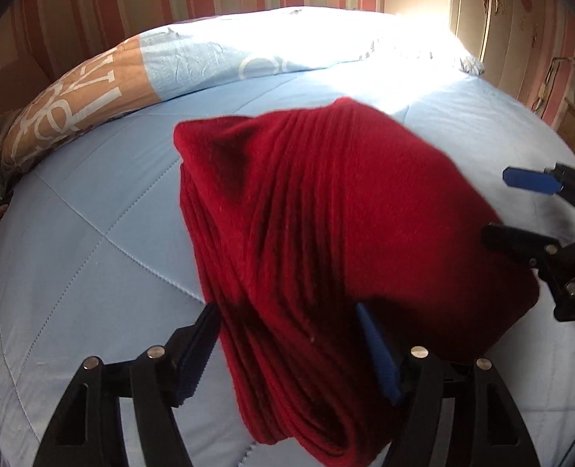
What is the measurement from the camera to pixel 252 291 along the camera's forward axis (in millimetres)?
111

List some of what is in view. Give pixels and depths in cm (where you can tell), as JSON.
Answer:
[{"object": "light blue quilt", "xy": [89, 236], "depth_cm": 21.8}, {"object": "rolled duvet", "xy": [89, 91]}, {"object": "dark red knitted garment", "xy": [324, 224], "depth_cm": 12.3}]

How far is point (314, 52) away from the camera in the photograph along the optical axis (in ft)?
1.503

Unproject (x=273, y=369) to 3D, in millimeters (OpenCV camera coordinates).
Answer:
(-6, 64, 102)

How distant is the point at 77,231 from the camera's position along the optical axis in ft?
0.735

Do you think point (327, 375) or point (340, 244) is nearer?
point (327, 375)

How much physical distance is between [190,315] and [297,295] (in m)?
0.100

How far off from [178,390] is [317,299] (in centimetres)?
7.1

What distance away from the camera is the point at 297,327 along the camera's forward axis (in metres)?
0.103

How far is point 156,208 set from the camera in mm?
235

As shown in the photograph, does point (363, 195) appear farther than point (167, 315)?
No

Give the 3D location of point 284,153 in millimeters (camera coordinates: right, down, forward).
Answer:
(-2, -49, 144)

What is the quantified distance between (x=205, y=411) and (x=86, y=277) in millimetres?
183

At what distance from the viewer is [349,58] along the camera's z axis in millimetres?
485

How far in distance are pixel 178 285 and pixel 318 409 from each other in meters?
0.142

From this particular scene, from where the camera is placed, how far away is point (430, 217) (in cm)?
11.4

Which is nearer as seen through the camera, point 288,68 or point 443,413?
point 443,413

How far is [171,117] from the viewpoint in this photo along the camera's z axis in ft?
1.223
